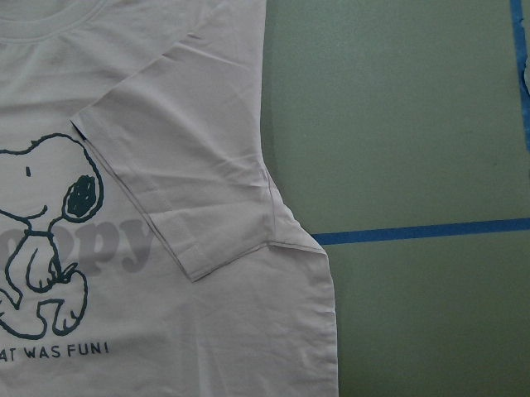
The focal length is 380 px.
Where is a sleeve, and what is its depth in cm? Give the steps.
Position in the image: (174, 132)
Opposite edges: (166, 52), (215, 268)
Apparent size = sqrt((215 - 166)^2 + (268 - 52)^2) = 221 px
Real size ≈ 19.2 cm
Depth = focal length * real size / apparent size = 380 * 19.2 / 221 = 33.0 cm
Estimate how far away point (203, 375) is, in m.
0.315
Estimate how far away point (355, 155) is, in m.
0.328
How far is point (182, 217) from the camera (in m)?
0.322
